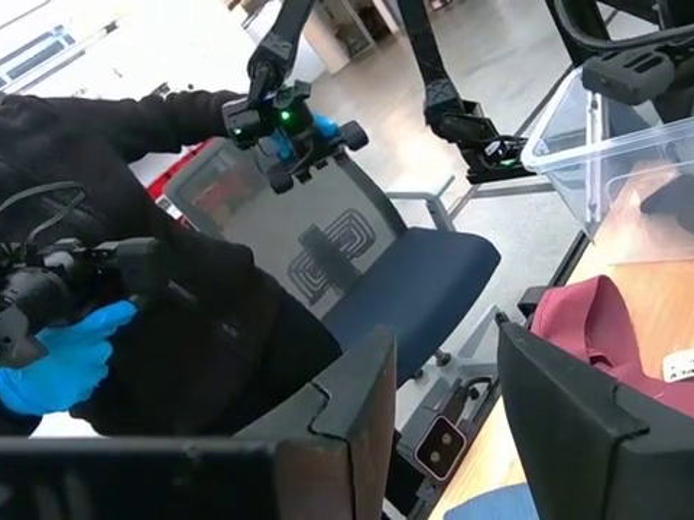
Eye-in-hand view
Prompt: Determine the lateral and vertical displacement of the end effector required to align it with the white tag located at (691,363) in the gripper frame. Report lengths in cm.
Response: Go 20.9 cm to the right and 13.6 cm down.

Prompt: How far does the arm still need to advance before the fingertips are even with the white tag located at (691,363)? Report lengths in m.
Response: 0.204 m more.

